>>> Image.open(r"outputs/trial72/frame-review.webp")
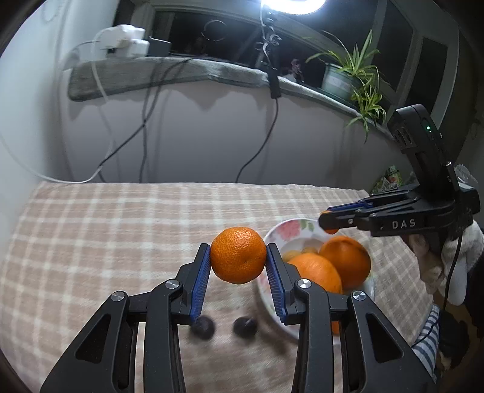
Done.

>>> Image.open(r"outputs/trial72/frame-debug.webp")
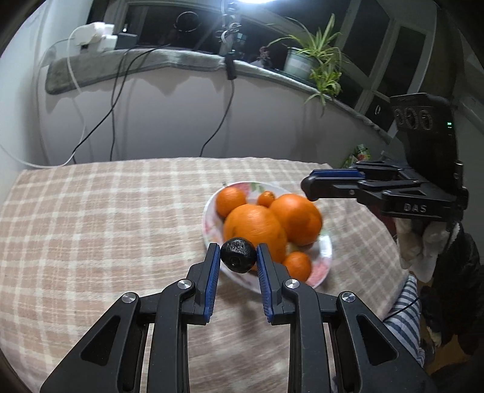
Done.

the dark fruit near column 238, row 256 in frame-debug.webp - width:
2.5 centimetres.
